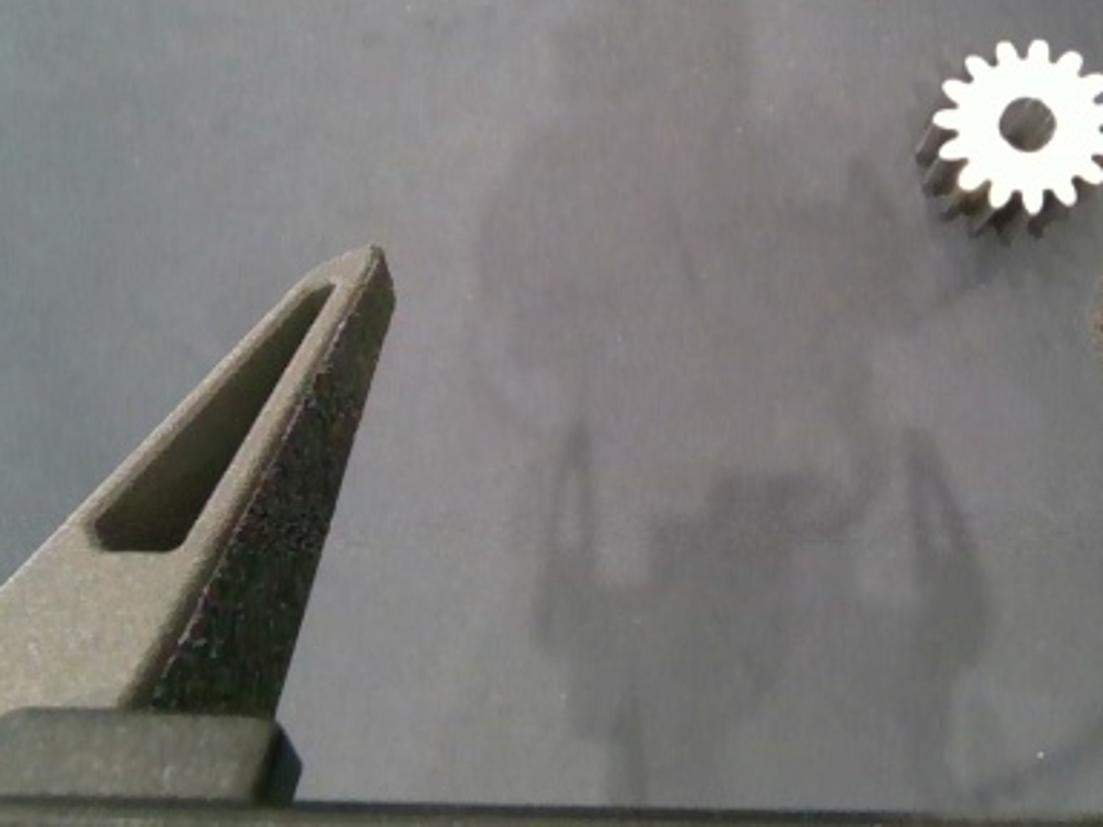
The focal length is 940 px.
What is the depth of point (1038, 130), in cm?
27.0
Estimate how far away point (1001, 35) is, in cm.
29.6
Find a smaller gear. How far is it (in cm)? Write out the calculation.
Location: (1018, 142)
Edges: (928, 169), (1095, 99)
Size in the image = √((1095 − 928)² + (169 − 99)²) = 181 px
Real size ≈ 4.9 cm
Distance = focal length × real size ÷ size in the image = 940 × 4.9 ÷ 181 = 25.4 cm
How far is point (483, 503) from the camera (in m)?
0.29
